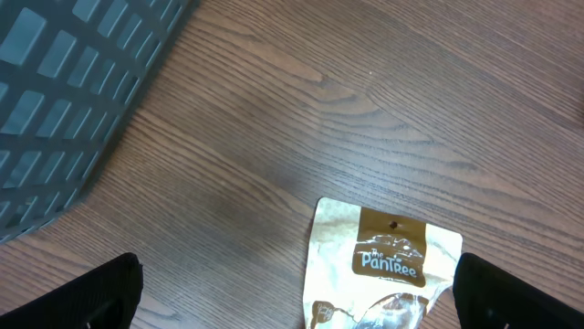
Input: What's the sideways correction so the jaws line up with the beige Pantree pouch?
a: left 3 inches
b: right 3 inches
Output: b: right 3 inches
Input: How far is the beige Pantree pouch in front of your fingers, counting only the gripper's forward direction?
a: 6 inches
b: 9 inches
c: 2 inches
d: 4 inches
Output: a: 6 inches
